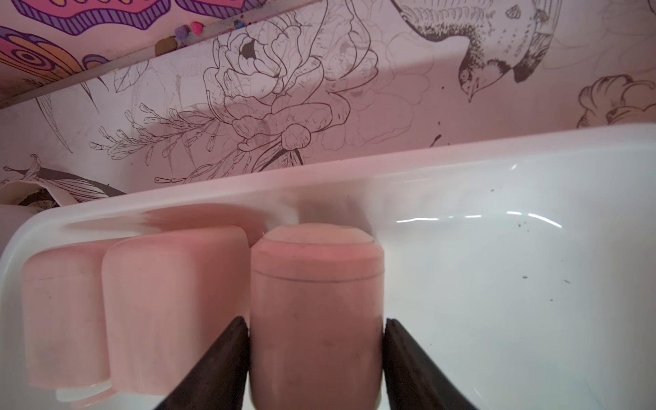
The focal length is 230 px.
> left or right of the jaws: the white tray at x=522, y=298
right
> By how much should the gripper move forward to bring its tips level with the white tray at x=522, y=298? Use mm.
around 28 millimetres
